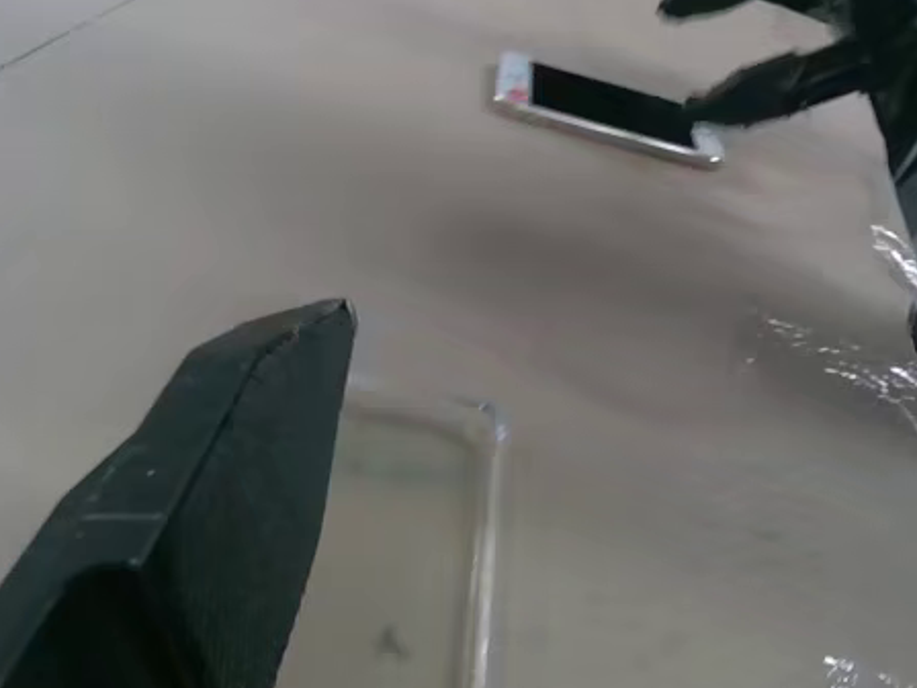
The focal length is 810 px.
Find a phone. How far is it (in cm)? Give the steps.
Pixel: (549, 97)
Edges: (496, 79), (721, 148)
Span in pixels = sqrt((721 - 496)^2 + (148 - 79)^2) = 235 px
Real span: about 11.6 cm
Depth = focal length * real span / span in pixels = 810 * 11.6 / 235 = 40.0 cm
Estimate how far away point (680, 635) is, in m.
0.200
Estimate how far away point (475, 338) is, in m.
0.254
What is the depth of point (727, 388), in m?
0.274
